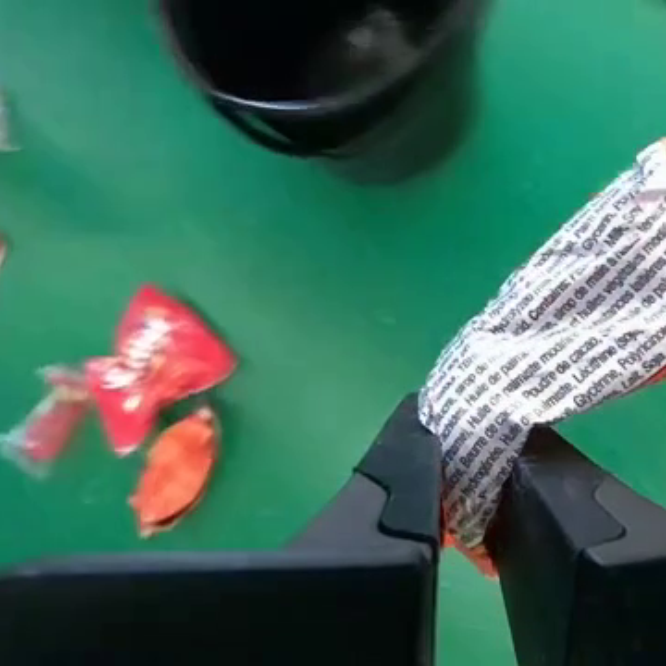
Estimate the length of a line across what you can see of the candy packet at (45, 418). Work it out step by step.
Actual size ≈ 6.5 cm
Endpoints: (17, 461), (77, 372)
Size in pixels = √((77 - 17)² + (461 - 372)²) = 107 px
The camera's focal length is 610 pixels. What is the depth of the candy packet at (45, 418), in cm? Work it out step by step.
Depth = focal length · actual size / size in pixels = 610 · 6.5 / 107 = 37.1 cm
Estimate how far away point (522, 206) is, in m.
0.32
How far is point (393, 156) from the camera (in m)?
0.29
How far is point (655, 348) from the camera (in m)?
0.08
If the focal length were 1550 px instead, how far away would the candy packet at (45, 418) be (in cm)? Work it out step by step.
Depth = focal length · actual size / size in pixels = 1550 · 6.5 / 107 = 94.2 cm
